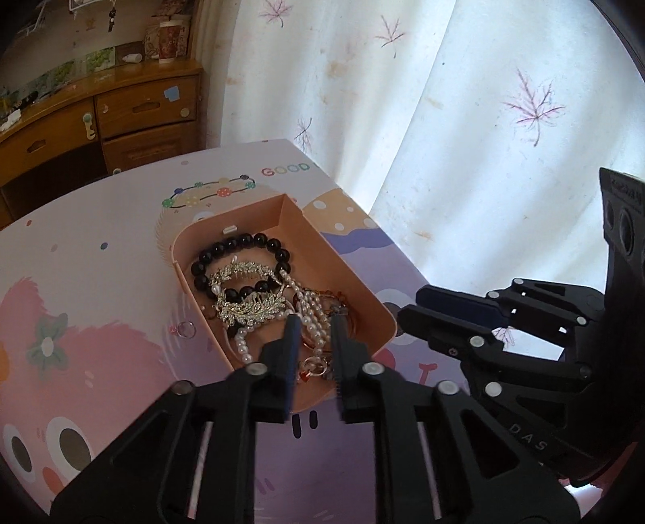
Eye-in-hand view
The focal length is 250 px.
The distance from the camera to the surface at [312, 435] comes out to 161 mm.
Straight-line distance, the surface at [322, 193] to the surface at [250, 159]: 133 mm.
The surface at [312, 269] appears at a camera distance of 262 mm.
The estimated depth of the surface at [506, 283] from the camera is 211 mm.
